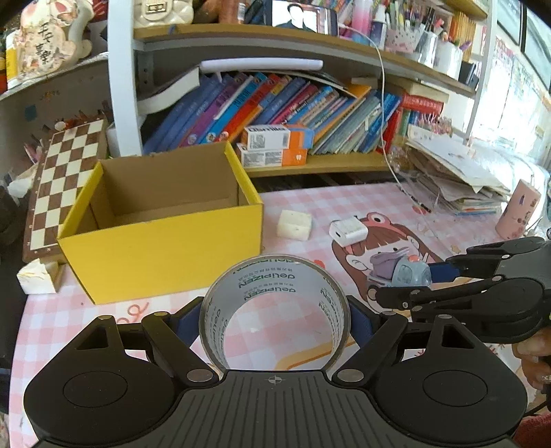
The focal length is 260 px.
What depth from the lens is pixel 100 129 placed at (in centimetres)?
37.0

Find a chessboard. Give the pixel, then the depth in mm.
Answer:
[65,179], 322 mm

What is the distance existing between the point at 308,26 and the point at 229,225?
0.422 m

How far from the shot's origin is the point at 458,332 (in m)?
0.070

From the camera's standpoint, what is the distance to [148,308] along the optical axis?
288 mm

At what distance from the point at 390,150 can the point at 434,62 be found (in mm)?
297

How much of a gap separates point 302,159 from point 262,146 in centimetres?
9.9

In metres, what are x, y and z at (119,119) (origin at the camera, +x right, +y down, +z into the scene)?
(-0.254, -0.192, 0.329)

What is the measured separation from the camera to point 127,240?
0.238 metres

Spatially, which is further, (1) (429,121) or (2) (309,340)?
(1) (429,121)

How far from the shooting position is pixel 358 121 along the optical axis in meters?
0.580

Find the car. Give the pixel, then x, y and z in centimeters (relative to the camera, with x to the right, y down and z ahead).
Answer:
[403, 272], at (10.5, 2.9, 19.3)

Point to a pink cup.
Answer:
(518, 214)

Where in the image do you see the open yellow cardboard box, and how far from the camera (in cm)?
[162, 252], 26.4 cm

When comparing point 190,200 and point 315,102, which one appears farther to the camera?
point 315,102

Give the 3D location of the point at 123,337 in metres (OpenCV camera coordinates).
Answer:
(-0.058, 0.038, 0.080)

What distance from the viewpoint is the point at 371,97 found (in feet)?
1.797

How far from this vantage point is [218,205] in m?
0.469

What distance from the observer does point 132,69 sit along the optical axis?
28.9 cm

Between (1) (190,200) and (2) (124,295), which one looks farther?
(1) (190,200)

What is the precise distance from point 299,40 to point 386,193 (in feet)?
1.312

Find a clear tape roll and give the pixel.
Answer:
(276, 276)

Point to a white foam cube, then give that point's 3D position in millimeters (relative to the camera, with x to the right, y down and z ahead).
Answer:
(294,224), at (29, -21, 399)
